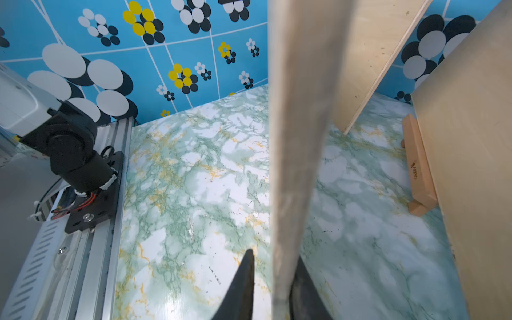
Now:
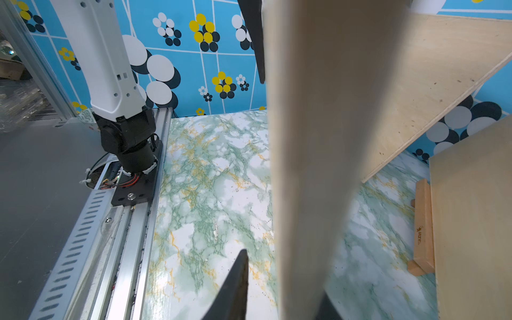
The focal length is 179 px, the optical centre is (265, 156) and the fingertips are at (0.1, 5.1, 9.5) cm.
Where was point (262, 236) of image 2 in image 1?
[245, 220]
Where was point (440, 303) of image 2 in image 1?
[450, 234]
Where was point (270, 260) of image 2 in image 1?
[256, 244]
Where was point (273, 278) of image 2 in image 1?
[262, 262]
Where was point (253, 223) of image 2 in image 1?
[233, 210]
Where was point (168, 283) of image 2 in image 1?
[139, 302]
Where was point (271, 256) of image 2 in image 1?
[257, 238]
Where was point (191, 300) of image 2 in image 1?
[168, 314]
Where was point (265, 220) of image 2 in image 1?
[246, 203]
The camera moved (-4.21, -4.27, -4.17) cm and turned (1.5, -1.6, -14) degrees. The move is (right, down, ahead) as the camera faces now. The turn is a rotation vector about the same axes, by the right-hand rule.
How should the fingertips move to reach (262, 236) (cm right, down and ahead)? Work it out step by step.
Match in image 1: (245, 220)
Lens distortion: small
Corrected for the turn = (245, 220) rotated by (-1.5, 1.6, 14) degrees = (234, 219)
Shift in x = 234 − 262 = -28 px
Pixels from centre = 234 − 265 = -31 px
Depth = (focal length × move right − pixels from centre × move ahead) / shift = (179 × (-4.21) − (-31) × (-4.17)) / (-28) = (-753.59 − 129.27) / (-28) = -882.86 / (-28) = 31.5 cm
Right of the camera ≈ -0.5 cm
Down from the camera ≈ 13.1 cm
Offset = (right, down, depth) − fingertips = (-0.5, 13.1, 31.5) − (0.1, 5.1, 9.5) = (-0.6, 8.0, 22.0) cm
Between the fingers? no
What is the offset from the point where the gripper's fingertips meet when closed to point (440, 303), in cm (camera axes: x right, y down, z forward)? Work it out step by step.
Match in image 1: (450, 234)
Lens distortion: small, but non-square pixels can throw off triangulation
Estimated depth ≈ 21.5 cm
Right of the camera ≈ 20.9 cm
Down from the camera ≈ 16.5 cm
Offset = (right, down, depth) − fingertips = (20.9, 16.5, 21.5) − (0.1, 5.1, 9.5) = (20.8, 11.4, 12.0) cm
Between the fingers? no
